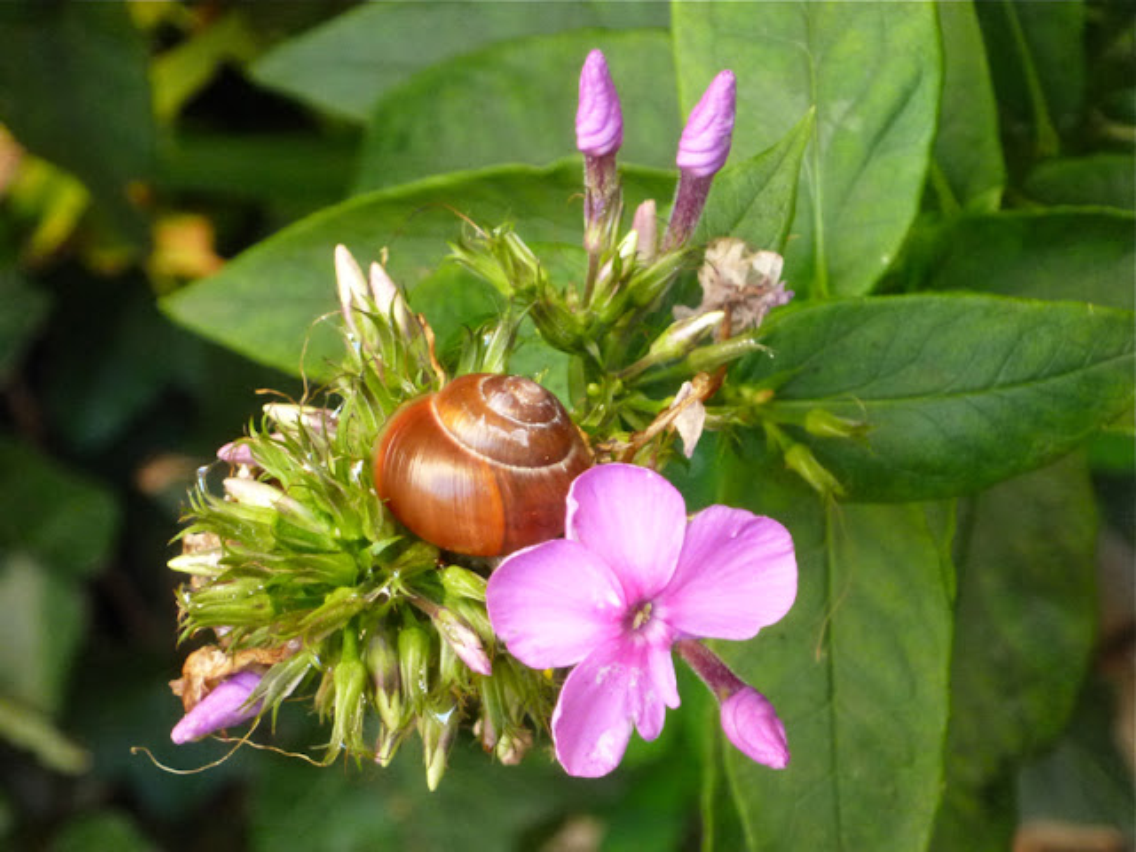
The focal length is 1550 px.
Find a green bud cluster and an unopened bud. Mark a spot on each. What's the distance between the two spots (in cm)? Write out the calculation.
Green bud cluster: at (389, 581), depth ≈ 14.8 cm
Unopened bud: at (702, 157), depth ≈ 14.9 cm
Offset in the image plane ≈ 5.1 cm
Depth offset = 14.9 - 14.8 = 0.1 cm
Distance = √(offset in the image plane² + depth offset²) = √(5.1² + 0.1²) = 5.1 cm
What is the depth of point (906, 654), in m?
0.171
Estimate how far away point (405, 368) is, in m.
0.158
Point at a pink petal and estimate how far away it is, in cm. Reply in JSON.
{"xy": [613, 703], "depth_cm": 13.4}
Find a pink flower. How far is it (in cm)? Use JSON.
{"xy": [636, 604], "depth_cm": 13.5}
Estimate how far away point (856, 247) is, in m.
0.174
